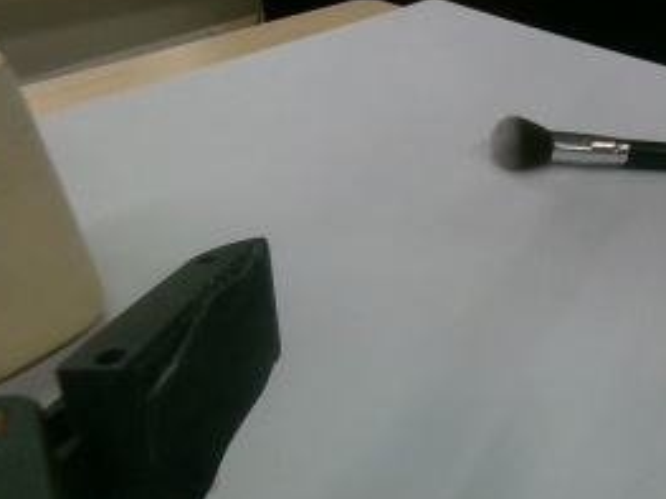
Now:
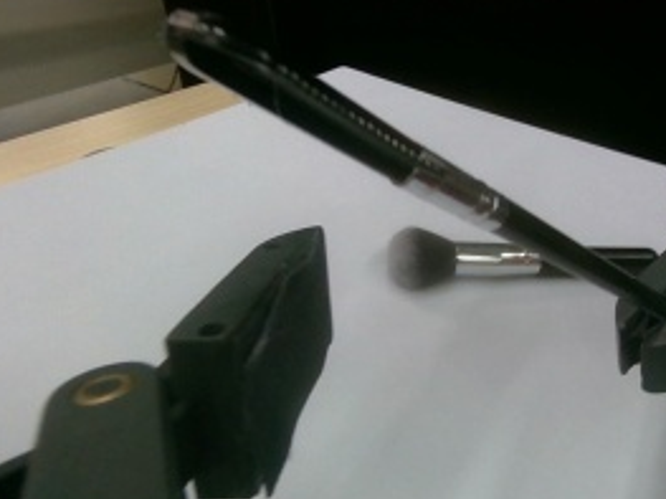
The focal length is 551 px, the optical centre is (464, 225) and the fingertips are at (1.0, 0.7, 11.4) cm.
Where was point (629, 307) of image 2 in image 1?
out of view
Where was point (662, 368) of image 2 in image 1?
out of view
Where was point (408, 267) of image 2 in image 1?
[512, 147]
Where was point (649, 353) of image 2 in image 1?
out of view
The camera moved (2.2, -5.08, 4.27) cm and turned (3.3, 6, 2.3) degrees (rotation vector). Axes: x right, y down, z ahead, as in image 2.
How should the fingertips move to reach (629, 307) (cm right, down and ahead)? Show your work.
Same point in image 1: out of view, so can't triangulate
Estimated depth ≈ 14.8 cm
Right of the camera = (x - centre x) * depth / focal length = (629 - 464) * 14.8 / 551 = 4.4 cm
Down from the camera = (y - centre y) * depth / focal length = (307 - 225) * 14.8 / 551 = 2.2 cm
From the fingertips = (right, down, depth) - fingertips = (4.4, 2.2, 14.8) - (1.0, 0.7, 11.4) = (3.4, 1.5, 3.4) cm
Would the fingertips close on that exact spot? no
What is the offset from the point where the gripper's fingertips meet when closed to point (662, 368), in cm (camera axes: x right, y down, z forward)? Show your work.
Same point in image 1: out of view, so can't triangulate
Estimated depth ≈ 14.3 cm
Right of the camera = (x - centre x) * depth / focal length = (662 - 464) * 14.3 / 551 = 5.1 cm
Down from the camera = (y - centre y) * depth / focal length = (368 - 225) * 14.3 / 551 = 3.7 cm
From the fingertips = (right, down, depth) - fingertips = (5.1, 3.7, 14.3) - (1.0, 0.7, 11.4) = (4.1, 3.0, 2.9) cm
Would the fingertips close on that exact spot? no
